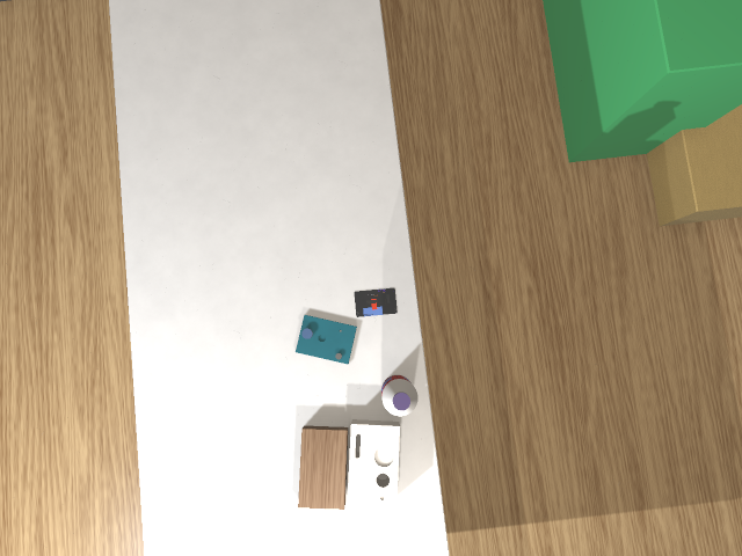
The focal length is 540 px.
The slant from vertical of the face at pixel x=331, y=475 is 90°.
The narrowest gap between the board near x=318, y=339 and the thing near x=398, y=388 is 8.1 cm.
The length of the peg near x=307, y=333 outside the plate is 1.0 cm.
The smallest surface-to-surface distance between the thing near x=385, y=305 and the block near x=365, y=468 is 20.8 cm.
